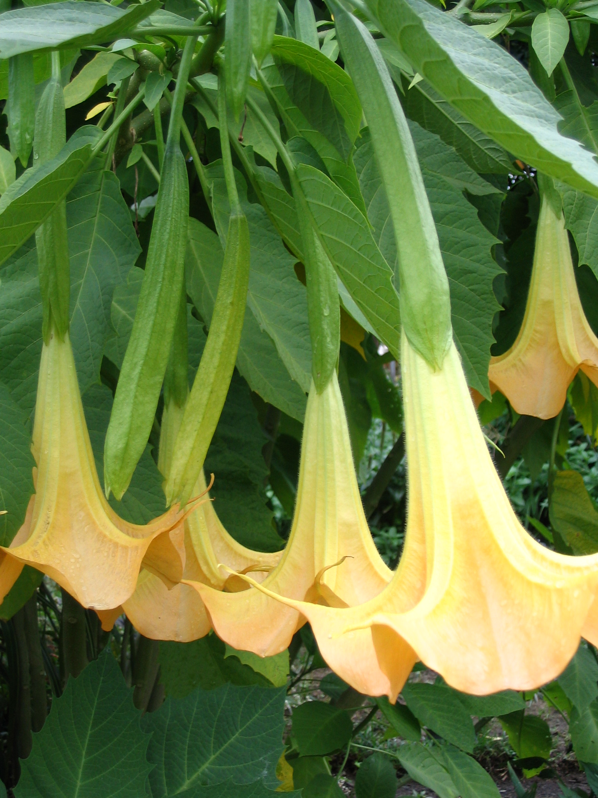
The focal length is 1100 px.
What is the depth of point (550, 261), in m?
0.83
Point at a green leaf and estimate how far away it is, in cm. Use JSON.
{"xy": [451, 239], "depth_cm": 75.6}
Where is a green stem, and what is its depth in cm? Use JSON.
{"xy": [226, 142], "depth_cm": 57.3}
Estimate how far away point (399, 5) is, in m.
0.47
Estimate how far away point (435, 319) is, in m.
0.47
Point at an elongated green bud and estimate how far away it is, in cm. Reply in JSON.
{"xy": [152, 308], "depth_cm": 52.9}
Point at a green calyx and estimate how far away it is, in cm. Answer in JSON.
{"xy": [57, 218], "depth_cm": 56.2}
